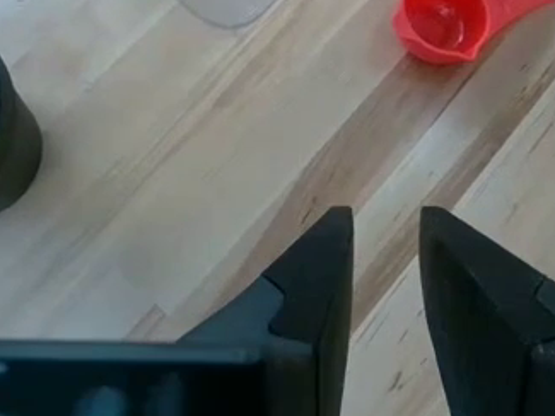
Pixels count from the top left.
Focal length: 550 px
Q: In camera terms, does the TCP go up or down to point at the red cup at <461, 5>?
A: up
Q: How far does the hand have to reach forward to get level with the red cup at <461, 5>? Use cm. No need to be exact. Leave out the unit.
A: 28
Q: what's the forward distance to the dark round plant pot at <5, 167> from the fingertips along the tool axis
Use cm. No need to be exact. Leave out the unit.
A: 16
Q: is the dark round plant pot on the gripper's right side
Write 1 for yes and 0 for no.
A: 0
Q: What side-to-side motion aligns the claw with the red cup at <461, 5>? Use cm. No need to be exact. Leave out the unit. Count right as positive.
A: 7
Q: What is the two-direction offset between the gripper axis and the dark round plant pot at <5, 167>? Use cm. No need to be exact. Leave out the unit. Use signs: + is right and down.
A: (-18, 5)
